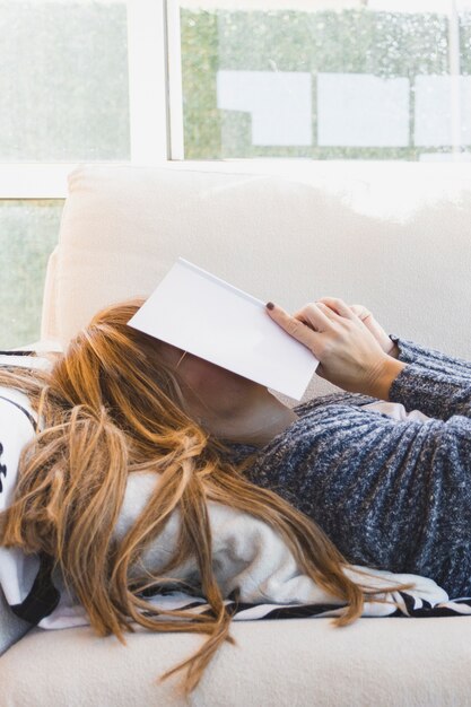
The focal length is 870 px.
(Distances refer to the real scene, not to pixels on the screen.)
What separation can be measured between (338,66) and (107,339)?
1.22 m

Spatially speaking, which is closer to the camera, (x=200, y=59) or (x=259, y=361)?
(x=259, y=361)

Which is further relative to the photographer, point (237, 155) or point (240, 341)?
point (237, 155)

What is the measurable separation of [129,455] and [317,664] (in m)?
0.32

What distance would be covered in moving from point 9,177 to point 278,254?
927 mm

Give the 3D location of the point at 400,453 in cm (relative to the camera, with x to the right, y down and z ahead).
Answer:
(18, 11, 95)

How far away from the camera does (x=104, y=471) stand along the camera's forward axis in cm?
88

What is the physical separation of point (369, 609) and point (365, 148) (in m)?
1.43

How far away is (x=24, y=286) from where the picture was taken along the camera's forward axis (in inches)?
82.6

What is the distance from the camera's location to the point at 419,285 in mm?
1335

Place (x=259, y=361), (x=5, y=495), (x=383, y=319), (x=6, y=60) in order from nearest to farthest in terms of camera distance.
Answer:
(x=5, y=495) < (x=259, y=361) < (x=383, y=319) < (x=6, y=60)

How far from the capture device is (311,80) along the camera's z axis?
2.03m

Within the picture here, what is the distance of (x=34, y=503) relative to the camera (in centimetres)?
84

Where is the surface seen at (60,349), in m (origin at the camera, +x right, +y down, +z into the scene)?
(-0.27, -0.01, 1.37)

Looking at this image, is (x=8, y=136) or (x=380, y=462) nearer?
(x=380, y=462)

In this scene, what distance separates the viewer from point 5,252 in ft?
6.82

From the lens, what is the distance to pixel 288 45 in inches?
79.6

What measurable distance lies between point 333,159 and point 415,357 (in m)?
0.99

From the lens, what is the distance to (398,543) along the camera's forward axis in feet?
3.08

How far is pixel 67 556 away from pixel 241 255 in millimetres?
626

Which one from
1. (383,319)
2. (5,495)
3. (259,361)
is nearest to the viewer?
(5,495)

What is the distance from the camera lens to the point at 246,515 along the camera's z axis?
0.90 metres

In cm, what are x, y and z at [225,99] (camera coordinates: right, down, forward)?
(-2, -59, 204)
